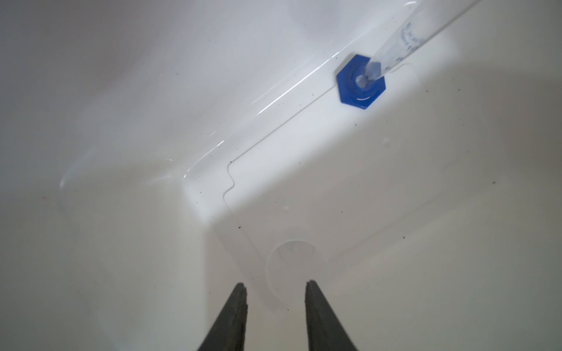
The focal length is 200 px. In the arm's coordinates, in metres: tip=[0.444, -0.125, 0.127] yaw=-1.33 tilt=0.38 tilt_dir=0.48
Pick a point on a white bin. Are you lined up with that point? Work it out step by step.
White bin: pixel (274, 100)
Where the gripper would land: (283, 221)
Error right in the picture ≈ -0.008 m
Error up in the picture ≈ 0.112 m
Picture right, in the arm's axes = (cos(yaw), sin(yaw)) = (cos(-1.33), sin(-1.33)) = (0.238, -0.971)
Picture up, in the arm's axes = (-sin(yaw), cos(yaw)) = (0.971, 0.238)
Move = error right * picture right + error up * picture up = -0.008 * (0.238, -0.971) + 0.112 * (0.971, 0.238) = (0.107, 0.034) m
Goal = tip + move = (0.444, -0.125) + (0.107, 0.034) = (0.551, -0.091) m
Length of the move = sqrt(0.107^2 + 0.034^2) = 0.112 m
Lined up (within 0.02 m)? 0.112 >= 0.02, so no
